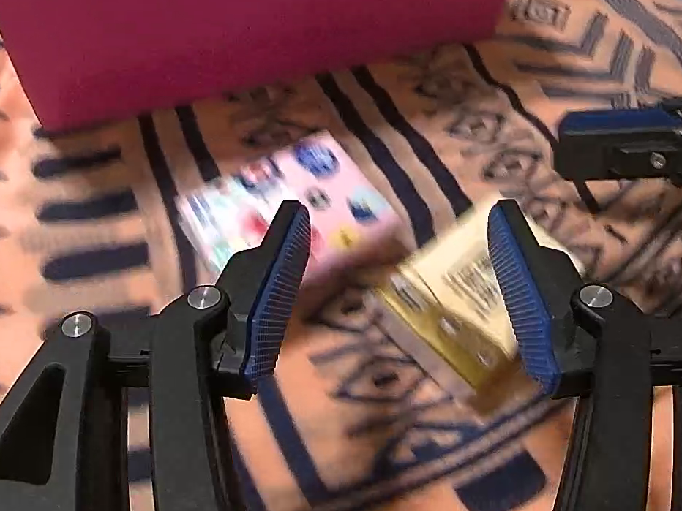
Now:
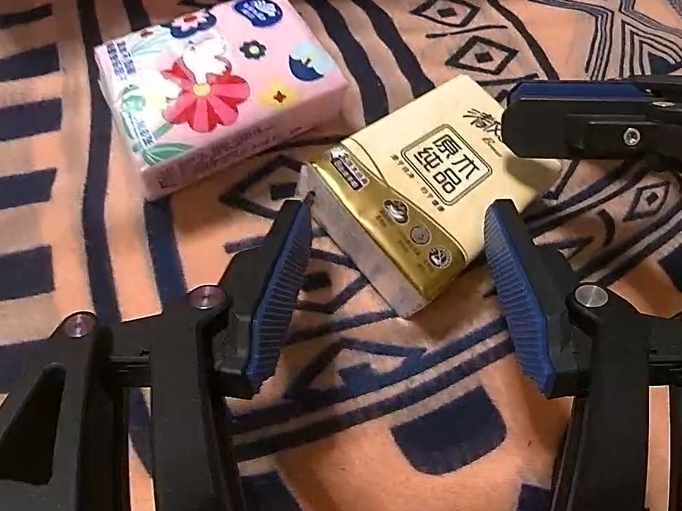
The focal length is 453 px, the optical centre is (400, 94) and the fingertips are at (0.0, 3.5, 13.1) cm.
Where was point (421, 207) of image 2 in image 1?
[469, 320]
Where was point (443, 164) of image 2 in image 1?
[483, 279]
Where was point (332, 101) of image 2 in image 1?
[388, 236]
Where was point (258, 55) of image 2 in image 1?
[324, 207]
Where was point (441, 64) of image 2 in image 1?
[476, 179]
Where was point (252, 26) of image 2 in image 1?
[314, 179]
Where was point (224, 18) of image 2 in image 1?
[289, 172]
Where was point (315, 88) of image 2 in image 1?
[373, 229]
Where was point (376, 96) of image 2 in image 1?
[423, 219]
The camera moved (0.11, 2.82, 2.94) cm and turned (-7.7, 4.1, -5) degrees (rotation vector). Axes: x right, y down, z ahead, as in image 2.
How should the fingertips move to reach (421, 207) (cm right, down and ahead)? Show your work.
In image 1: (469, 320)
Lens distortion: too large to triangulate
Estimated depth ≈ 12.4 cm
Right of the camera = (x - centre x) · depth / focal length = (421 - 400) · 12.4 / 453 = 0.6 cm
Down from the camera = (y - centre y) · depth / focal length = (207 - 94) · 12.4 / 453 = 3.1 cm
From the fingertips = (right, down, depth) - fingertips = (0.6, 3.1, 12.4) - (0.0, 3.5, 13.1) = (0.6, -0.4, -0.7) cm
If I closed now, would that point be between the fingertips? yes
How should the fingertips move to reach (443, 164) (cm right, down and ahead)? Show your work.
In image 1: (483, 279)
Lens distortion: too large to triangulate
Estimated depth ≈ 13.6 cm
Right of the camera = (x - centre x) · depth / focal length = (443 - 400) · 13.6 / 453 = 1.3 cm
Down from the camera = (y - centre y) · depth / focal length = (164 - 94) · 13.6 / 453 = 2.1 cm
From the fingertips = (right, down, depth) - fingertips = (1.3, 2.1, 13.6) - (0.0, 3.5, 13.1) = (1.3, -1.4, 0.5) cm
If I closed now, would that point be between the fingertips? maybe
